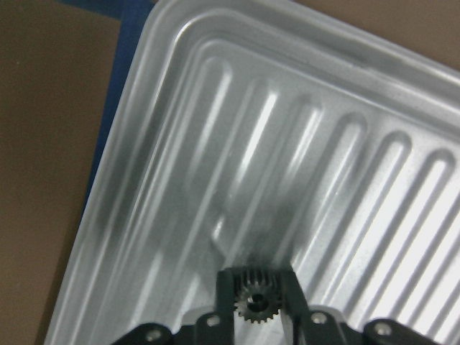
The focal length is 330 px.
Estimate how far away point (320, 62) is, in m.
0.13
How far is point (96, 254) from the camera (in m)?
0.15
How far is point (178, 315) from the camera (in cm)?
15.6
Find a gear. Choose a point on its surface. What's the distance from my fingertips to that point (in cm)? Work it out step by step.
Where the fingertips would meet: at (256, 295), depth ≈ 16.0 cm
Gear: at (257, 302), depth ≈ 14.6 cm
Forward = object depth - fingertip depth = 14.6 - 16.0 = -1.4 cm
Right of the fingertips ≈ -0.1 cm
Down from the fingertips ≈ -0.2 cm
Distance = √(forward² + right² + down²) = √((-1.4)² + (-0.1)² + (-0.2)²) = 1.4 cm
